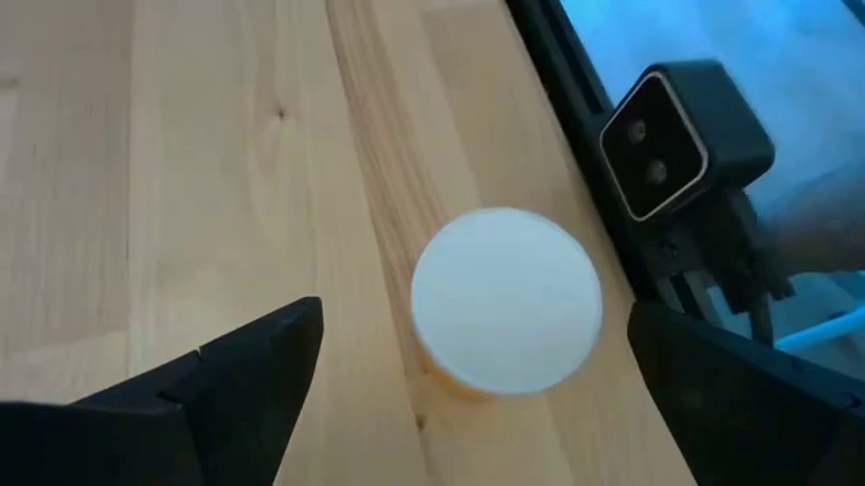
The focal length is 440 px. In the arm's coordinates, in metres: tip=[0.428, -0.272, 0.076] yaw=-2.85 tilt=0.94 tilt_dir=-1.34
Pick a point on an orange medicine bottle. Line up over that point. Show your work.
Orange medicine bottle: at (508, 326)
Spot straight below the gripper: (476, 322)
Gap right in the image ≈ 0.008 m
Gap up in the image ≈ -0.002 m
Image right, in the arm's axes = (cos(yaw), sin(yaw)) = (cos(-2.85), sin(-2.85)) = (-0.958, -0.287)
Image up, in the arm's axes = (-sin(yaw), cos(yaw)) = (0.287, -0.958)
Move = gap right × image right + gap up × image up = 0.008 × (-0.958, -0.287) + (-0.002) × (0.287, -0.958) = (-0.008, 0.000) m
Target = tip + move = (0.428, -0.272) + (-0.008, 0.000) = (0.420, -0.272) m
Distance to move = √((-0.008)² + 0.000²) = 0.008 m
Lined up before moving (within 0.02 m)? 0.008 < 0.02, so yes
